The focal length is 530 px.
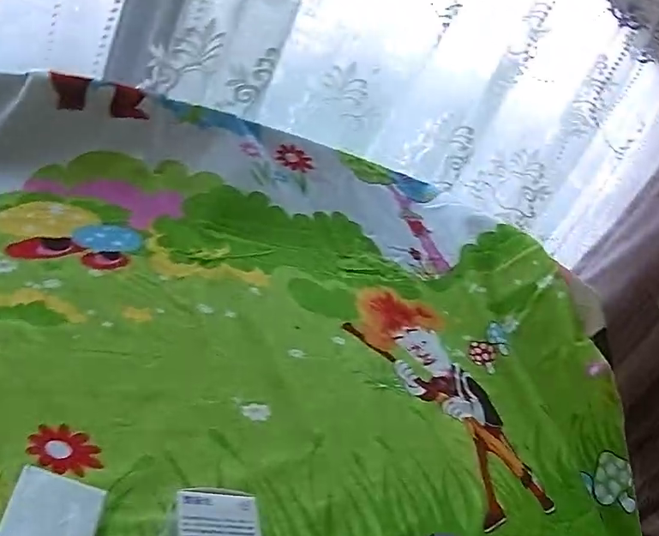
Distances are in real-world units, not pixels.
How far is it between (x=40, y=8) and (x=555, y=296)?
0.633 meters

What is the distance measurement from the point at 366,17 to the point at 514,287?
1.189 feet

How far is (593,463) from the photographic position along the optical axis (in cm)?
45.4

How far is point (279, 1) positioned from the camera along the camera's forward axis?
563 millimetres

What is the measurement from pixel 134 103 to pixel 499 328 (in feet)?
1.436

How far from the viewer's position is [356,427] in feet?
1.190

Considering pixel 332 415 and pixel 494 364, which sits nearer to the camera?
pixel 332 415

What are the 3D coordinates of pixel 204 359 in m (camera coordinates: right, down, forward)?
(-0.083, 0.061, 0.342)

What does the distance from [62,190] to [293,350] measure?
9.74 inches

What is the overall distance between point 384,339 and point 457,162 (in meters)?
0.422

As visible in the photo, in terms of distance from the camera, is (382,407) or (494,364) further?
(494,364)

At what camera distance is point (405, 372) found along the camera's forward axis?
44.7 centimetres

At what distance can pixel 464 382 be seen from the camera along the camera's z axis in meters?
0.484

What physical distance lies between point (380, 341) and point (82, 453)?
11.26 inches

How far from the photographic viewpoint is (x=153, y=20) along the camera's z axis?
1.762ft

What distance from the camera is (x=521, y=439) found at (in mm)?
465

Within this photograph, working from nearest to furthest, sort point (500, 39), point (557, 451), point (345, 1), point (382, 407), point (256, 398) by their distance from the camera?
point (256, 398) < point (382, 407) < point (557, 451) < point (345, 1) < point (500, 39)

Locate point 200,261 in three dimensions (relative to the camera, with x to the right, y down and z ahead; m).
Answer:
(-0.106, -0.006, 0.428)

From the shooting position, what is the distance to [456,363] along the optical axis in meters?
0.501

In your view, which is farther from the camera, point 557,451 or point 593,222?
point 593,222

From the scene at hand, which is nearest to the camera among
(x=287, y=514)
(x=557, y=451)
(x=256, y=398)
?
(x=287, y=514)

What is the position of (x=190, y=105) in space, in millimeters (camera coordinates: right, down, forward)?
(-140, -180, 543)

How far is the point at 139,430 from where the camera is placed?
271 millimetres
